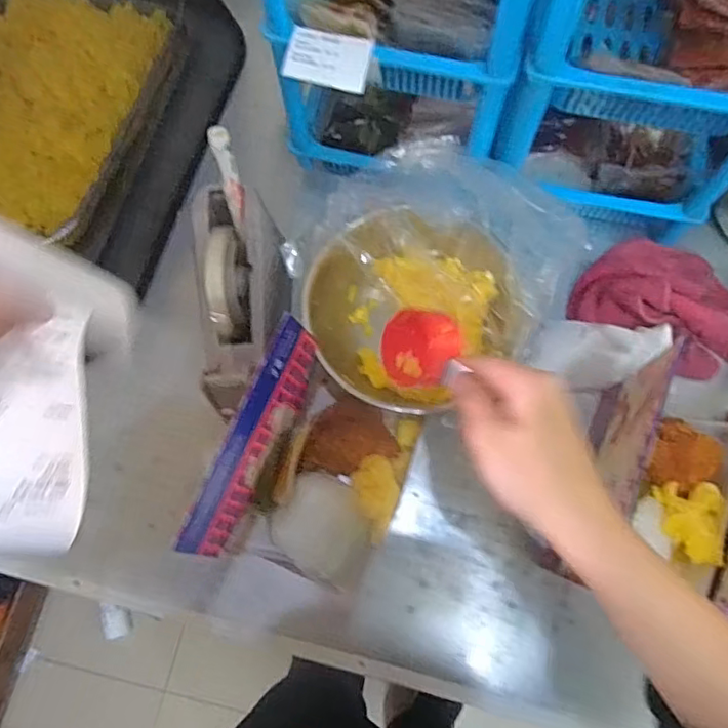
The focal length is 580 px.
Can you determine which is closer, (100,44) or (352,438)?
(352,438)

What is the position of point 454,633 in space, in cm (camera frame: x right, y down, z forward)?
(7.8, 23.1, 49.6)

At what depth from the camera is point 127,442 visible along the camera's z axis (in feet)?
1.829

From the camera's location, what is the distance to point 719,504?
1.546 feet

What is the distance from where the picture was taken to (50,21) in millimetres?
645

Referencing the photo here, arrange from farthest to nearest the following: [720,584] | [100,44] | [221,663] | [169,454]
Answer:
[221,663] → [100,44] → [169,454] → [720,584]

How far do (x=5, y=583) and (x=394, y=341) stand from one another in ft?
3.546

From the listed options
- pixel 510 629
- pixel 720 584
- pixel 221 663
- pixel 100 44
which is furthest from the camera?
pixel 221 663

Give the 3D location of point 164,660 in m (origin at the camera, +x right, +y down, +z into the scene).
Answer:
(-0.417, 0.620, 1.207)

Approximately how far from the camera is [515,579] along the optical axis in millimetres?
504

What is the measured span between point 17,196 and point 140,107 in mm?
155

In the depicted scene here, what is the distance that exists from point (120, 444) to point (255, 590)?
190 millimetres

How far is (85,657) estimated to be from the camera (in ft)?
3.909

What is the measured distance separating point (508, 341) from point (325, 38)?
0.909 feet

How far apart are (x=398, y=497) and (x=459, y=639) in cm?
13.2

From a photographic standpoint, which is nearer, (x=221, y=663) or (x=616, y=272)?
(x=616, y=272)

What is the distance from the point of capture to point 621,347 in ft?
1.717

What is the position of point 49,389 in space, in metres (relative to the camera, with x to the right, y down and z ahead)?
(-0.135, 0.011, 0.249)

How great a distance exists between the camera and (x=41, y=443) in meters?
0.240

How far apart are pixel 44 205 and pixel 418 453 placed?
45.4cm

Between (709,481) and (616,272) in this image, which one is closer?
(709,481)

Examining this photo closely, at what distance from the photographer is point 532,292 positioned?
47.4 cm

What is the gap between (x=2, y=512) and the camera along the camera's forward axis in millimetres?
233
